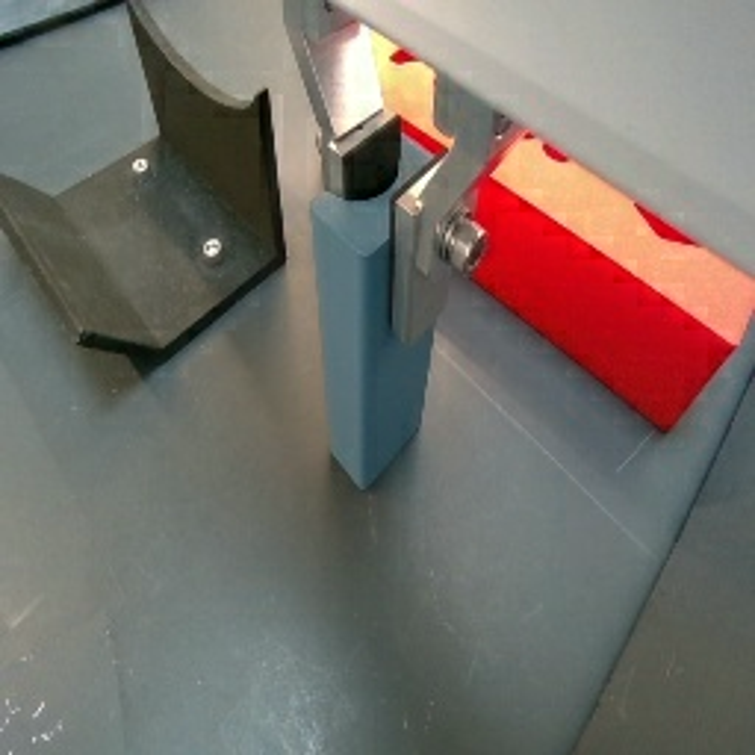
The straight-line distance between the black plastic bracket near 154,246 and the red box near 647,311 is 24.3 centimetres.
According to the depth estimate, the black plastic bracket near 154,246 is 24.9 centimetres from the camera.
